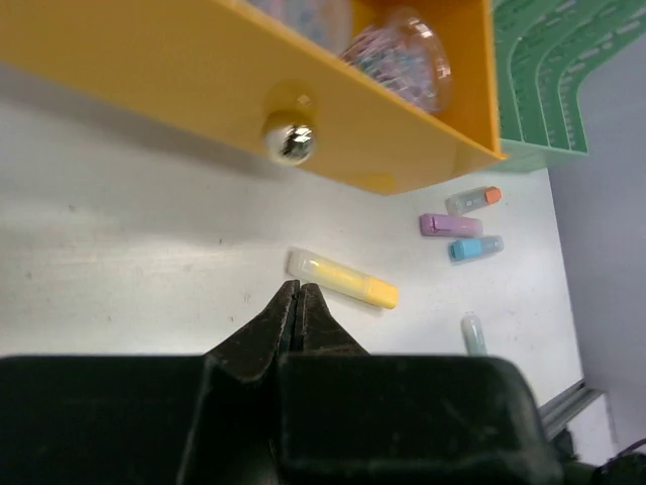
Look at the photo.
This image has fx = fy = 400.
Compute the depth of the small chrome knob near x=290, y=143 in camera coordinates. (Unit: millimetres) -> Around 158mm.
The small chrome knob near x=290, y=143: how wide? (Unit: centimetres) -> Around 2.0cm.
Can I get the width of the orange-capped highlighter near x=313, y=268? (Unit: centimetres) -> Around 2.2cm.
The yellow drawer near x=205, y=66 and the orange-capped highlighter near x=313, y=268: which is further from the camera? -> The orange-capped highlighter.
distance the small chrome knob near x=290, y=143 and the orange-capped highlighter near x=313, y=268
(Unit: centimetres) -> Around 17.6cm.
